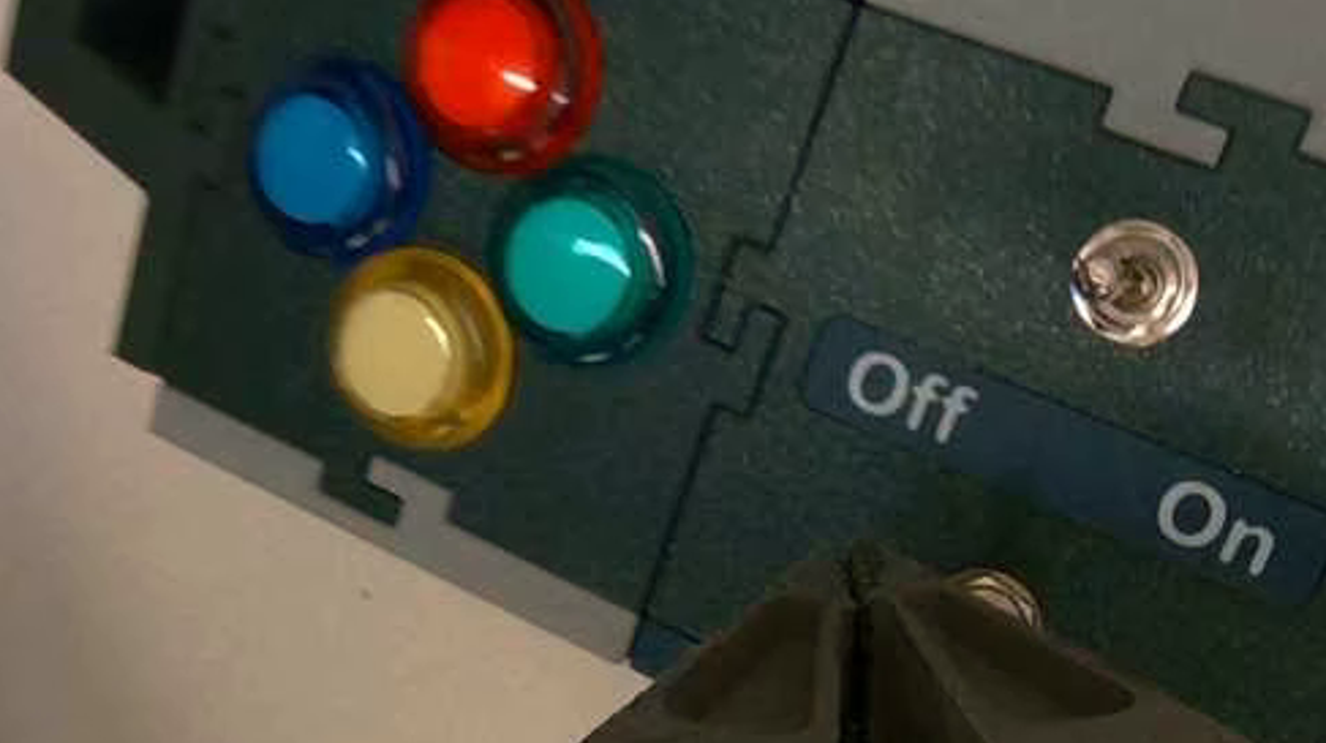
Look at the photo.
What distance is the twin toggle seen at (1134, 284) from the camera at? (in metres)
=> 0.158
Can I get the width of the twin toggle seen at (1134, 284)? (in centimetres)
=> 1.7
